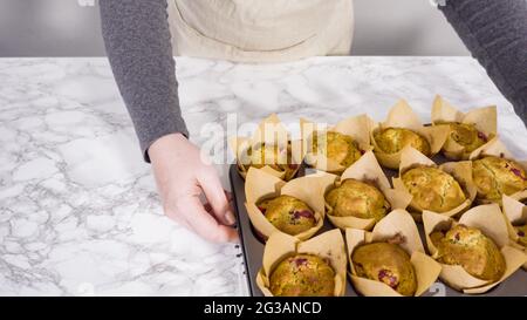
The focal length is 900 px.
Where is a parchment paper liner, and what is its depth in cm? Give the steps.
Pixel: (409, 245)
Edge pixels: (346, 233), (438, 273)
Apparent size = √((438 − 346)² + (273 − 233)²) = 100 px
Actual size ≈ 9.4 cm
Distance from the camera = focal length × actual size / apparent size = 900 × 9.4 / 100 = 84.6 cm
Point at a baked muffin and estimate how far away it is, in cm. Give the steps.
Pixel: (470, 252)
Edge pixels: (432, 233), (504, 270)
Apparent size = √((504 − 432)² + (270 − 233)²) = 81 px
Actual size ≈ 7.4 cm
Distance from the camera = focal length × actual size / apparent size = 900 × 7.4 / 81 = 82.2 cm
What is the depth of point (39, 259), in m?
0.867
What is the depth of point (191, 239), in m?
0.897
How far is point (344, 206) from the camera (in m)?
0.873
